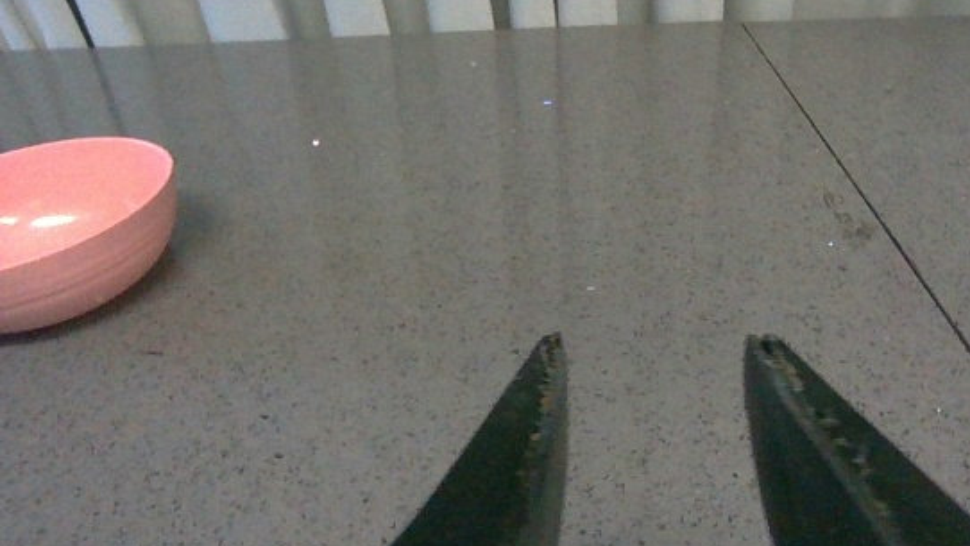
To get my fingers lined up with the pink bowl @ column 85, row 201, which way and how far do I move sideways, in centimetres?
left 29.3
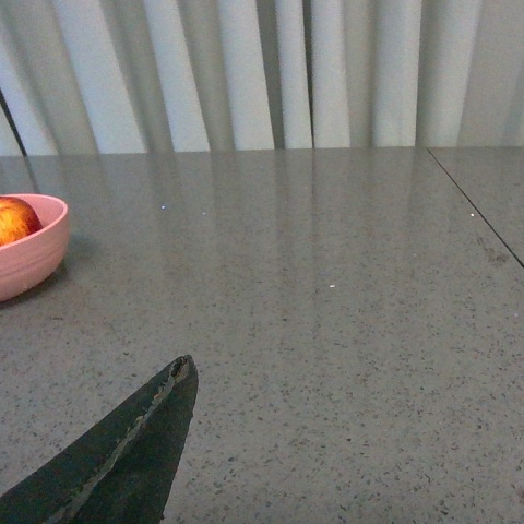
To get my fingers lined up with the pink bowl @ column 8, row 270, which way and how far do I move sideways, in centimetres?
left 23.8
